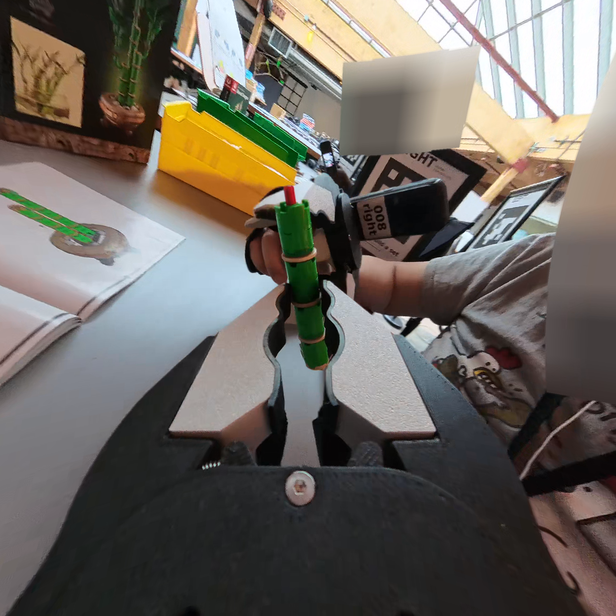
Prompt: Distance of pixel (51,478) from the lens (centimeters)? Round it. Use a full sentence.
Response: The camera sees pixel (51,478) at a depth of 13 cm.

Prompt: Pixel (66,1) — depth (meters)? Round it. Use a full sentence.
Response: Pixel (66,1) appears at a camera distance of 0.27 m.

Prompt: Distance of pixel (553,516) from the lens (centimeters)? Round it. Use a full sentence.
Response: Measured from the camera, pixel (553,516) is 22 cm away.

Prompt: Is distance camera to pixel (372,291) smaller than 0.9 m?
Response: yes

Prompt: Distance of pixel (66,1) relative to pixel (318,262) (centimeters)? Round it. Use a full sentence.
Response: The real-world distance between pixel (318,262) and pixel (66,1) is approximately 39 cm.

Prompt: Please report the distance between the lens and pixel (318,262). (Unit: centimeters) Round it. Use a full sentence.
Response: Pixel (318,262) lies at roughly 25 cm from the camera.

